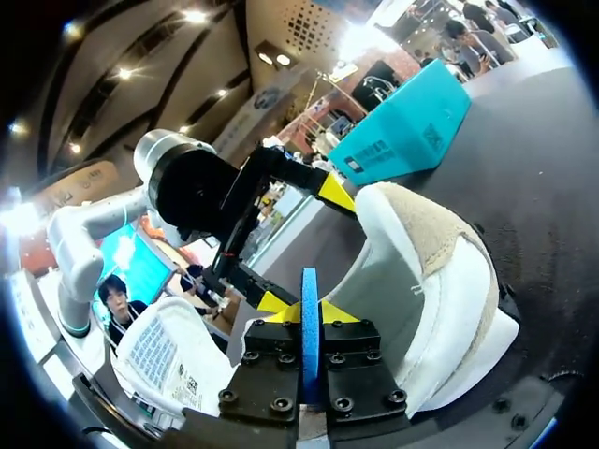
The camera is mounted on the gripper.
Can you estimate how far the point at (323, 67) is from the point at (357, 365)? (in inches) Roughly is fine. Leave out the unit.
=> 264
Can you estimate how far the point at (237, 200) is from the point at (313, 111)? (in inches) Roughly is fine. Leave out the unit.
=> 266
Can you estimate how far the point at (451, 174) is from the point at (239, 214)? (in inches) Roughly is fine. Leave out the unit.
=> 11
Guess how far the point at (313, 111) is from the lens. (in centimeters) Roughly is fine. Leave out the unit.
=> 569
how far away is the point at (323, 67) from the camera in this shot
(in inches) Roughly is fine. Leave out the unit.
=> 177
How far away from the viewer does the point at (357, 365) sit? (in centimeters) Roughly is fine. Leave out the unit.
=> 6
